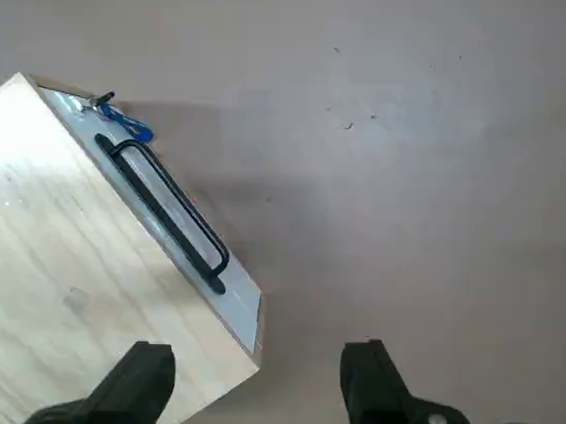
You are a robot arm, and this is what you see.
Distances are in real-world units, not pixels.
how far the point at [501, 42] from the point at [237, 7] Around 356 millimeters.
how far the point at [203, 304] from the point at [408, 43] Around 429 millimeters.
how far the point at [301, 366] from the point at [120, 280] Around 348 millimeters.
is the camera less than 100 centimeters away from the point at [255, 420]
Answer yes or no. Yes.
